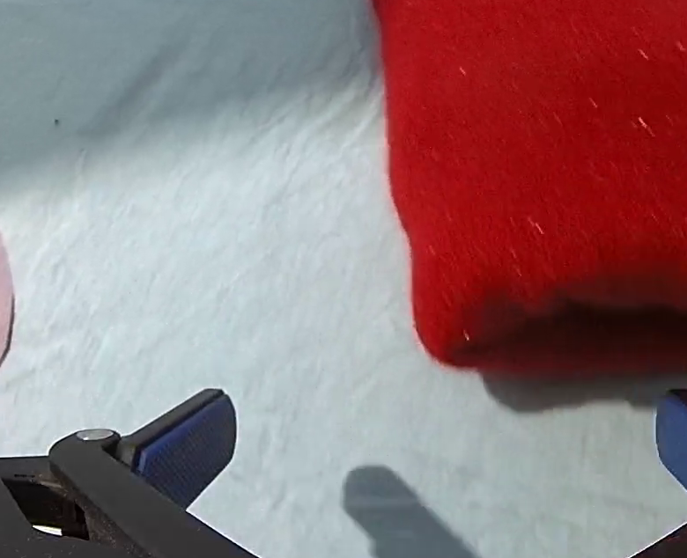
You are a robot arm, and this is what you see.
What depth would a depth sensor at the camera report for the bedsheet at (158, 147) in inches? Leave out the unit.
10
